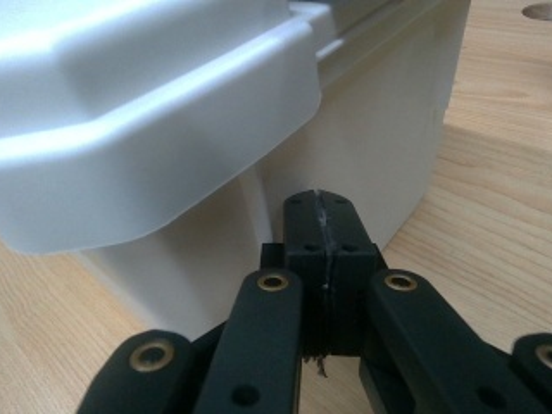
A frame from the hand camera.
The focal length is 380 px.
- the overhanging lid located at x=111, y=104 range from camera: 55mm
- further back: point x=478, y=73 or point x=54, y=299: point x=478, y=73
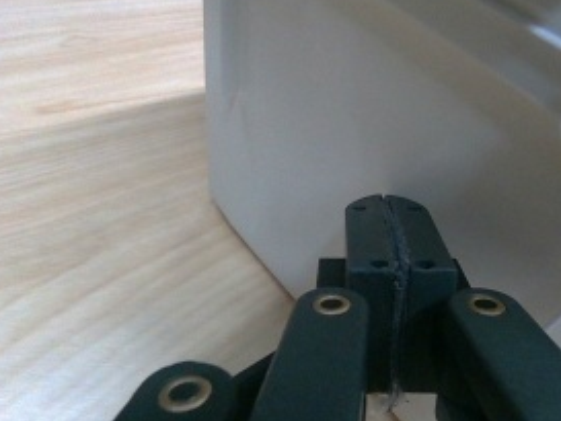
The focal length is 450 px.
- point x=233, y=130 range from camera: 165mm
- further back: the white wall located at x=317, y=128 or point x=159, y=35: point x=159, y=35
